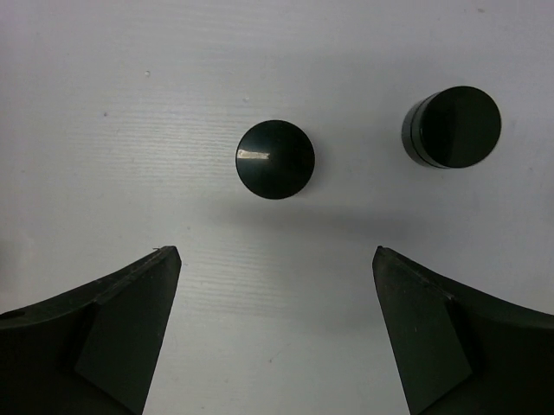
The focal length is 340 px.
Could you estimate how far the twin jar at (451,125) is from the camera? Around 18.4 cm.
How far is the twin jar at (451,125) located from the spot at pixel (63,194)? About 24.6 cm, straight-line.
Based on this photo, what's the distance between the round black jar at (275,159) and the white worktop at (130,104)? That's roughly 10.6 cm.
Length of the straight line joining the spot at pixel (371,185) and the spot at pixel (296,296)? 9.0 cm or so.
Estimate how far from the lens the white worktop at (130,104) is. Roughly 21.9 cm from the viewpoint.
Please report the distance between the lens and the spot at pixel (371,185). Somewhere near 22.0 cm.
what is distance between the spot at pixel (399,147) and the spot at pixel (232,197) Estimated: 11.2 cm.
